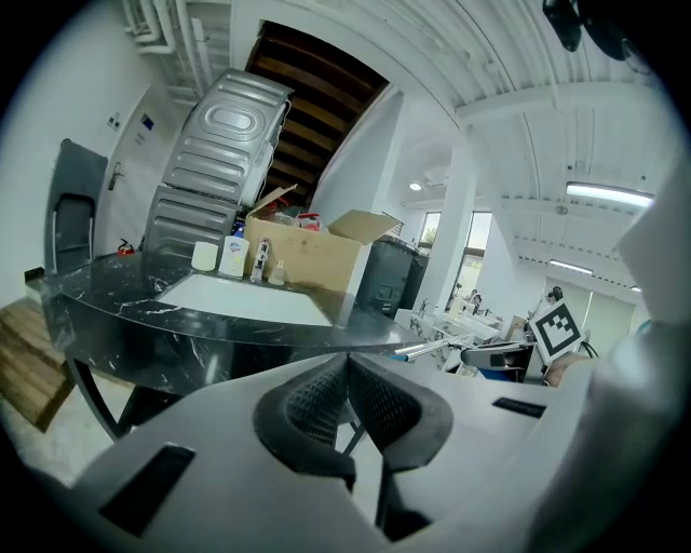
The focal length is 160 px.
Please tell me the depth of the spot at pixel (x=403, y=136) as seen from the camera. In metres, please.

roughly 1.121 meters

For this image, is the spot at pixel (x=367, y=170) less than 0.7 meters away from the camera?

nope

which one closer to camera, the spot at pixel (x=339, y=255) or the spot at pixel (x=226, y=338)?

the spot at pixel (x=226, y=338)

Using depth, how far is the spot at pixel (x=366, y=279) from the spot at pixel (x=367, y=170)? In metres, please.

roughly 0.986 meters

How far is the spot at pixel (x=403, y=136) to the spot at pixel (x=226, y=338)? In metres, please.

roughly 1.739 meters

At what distance from the camera does the spot at pixel (x=213, y=217) appear? In metres, please.

roughly 0.718 meters

What's the depth of the spot at pixel (x=490, y=240) in this frame? In metres, please.

roughly 4.682 meters

The spot at pixel (x=366, y=279) is less than 3 meters from camera, true?

yep

